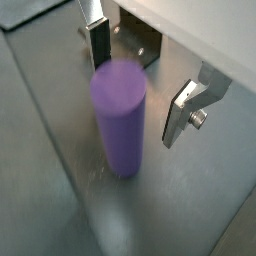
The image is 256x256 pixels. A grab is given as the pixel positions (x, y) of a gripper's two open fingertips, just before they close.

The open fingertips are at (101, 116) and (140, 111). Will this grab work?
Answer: No

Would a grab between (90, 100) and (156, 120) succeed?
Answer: Yes

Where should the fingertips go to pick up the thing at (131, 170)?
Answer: [[86, 120], [155, 107]]

